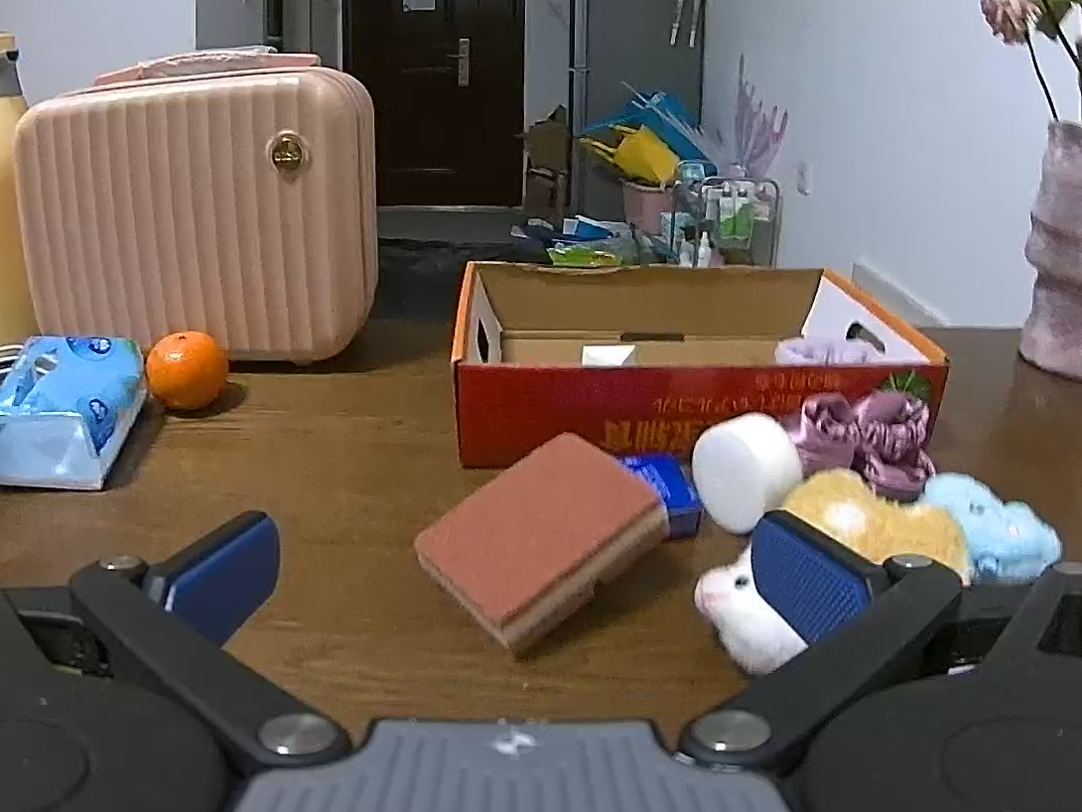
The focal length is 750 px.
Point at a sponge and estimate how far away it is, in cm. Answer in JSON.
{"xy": [547, 552], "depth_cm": 31.3}
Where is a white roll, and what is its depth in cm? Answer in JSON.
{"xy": [745, 470], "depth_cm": 37.3}
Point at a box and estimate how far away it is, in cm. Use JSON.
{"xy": [701, 388], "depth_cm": 43.6}
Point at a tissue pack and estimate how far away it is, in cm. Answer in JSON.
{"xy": [56, 413], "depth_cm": 38.8}
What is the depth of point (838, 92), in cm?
165.4
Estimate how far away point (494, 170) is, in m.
4.895
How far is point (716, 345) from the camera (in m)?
0.651
